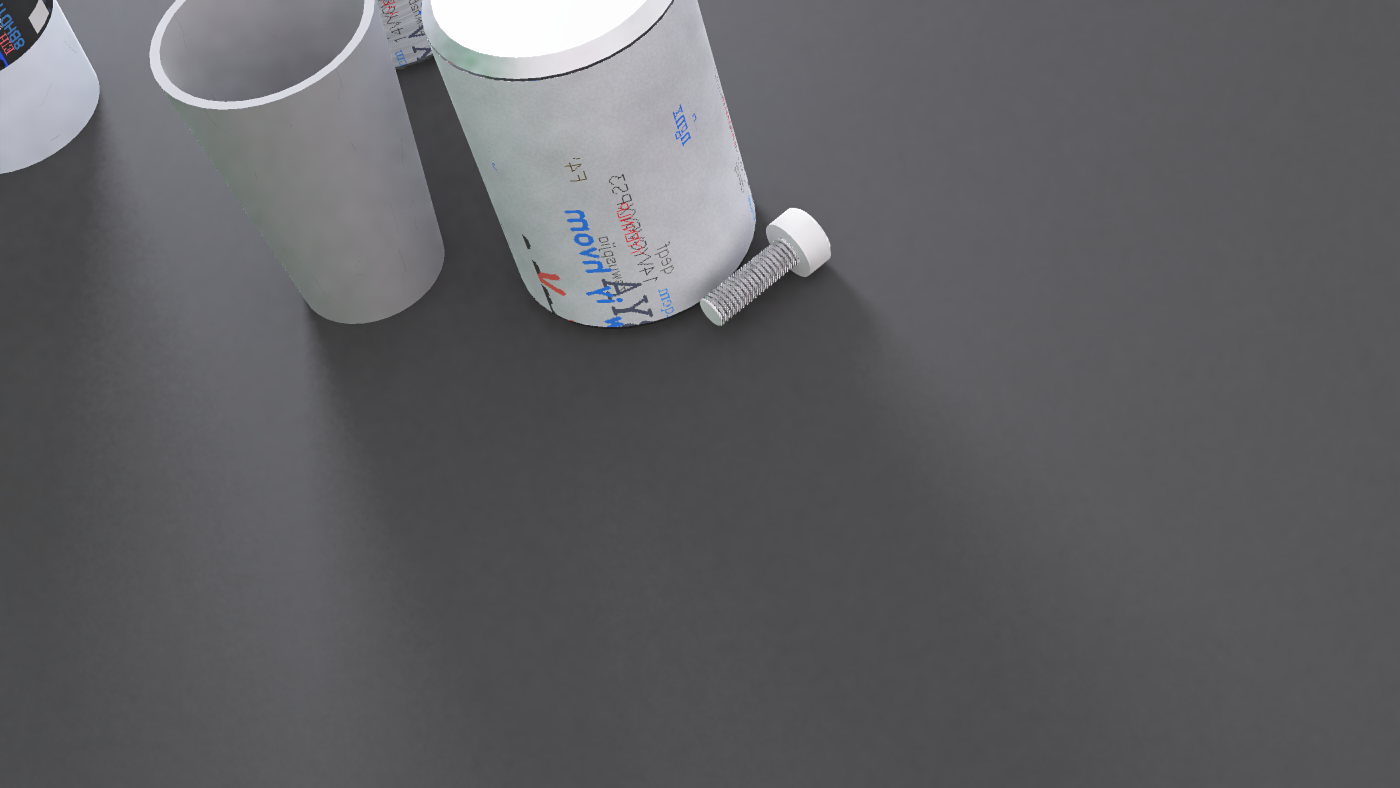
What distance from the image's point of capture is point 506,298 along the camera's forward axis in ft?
2.471

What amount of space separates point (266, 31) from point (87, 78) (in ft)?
0.463

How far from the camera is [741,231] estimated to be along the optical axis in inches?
28.76

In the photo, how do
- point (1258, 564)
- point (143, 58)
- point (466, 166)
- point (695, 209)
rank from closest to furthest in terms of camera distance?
point (1258, 564)
point (695, 209)
point (466, 166)
point (143, 58)

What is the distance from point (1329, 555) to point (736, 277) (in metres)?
0.189

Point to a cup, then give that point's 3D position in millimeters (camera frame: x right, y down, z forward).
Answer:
(309, 143), at (-109, -70, 692)

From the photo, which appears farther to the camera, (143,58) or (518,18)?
(143,58)

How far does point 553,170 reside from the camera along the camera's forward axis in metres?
0.680

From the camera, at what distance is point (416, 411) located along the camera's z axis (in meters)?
0.731

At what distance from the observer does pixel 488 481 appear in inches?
27.88

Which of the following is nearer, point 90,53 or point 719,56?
point 719,56

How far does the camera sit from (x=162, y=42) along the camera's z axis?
0.703m

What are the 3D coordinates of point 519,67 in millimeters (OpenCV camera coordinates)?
(-48, -86, 654)

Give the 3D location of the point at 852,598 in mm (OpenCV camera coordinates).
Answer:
(40, 54, 656)

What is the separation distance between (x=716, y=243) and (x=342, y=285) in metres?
0.115

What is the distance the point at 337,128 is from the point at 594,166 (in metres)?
0.075

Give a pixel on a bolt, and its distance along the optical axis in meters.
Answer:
[782, 254], 0.723 meters

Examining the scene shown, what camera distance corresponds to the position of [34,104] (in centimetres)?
82.7

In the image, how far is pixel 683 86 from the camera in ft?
2.224
